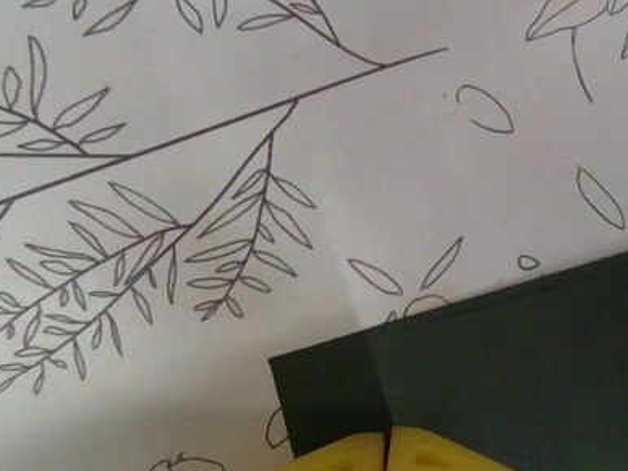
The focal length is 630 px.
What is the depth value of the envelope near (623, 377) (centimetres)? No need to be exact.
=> about 10 cm
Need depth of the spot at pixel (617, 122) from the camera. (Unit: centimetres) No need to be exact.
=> about 10 cm
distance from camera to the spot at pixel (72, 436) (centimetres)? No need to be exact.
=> about 9 cm
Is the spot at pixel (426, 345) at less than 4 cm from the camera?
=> nope
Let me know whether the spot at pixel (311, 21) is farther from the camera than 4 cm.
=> yep
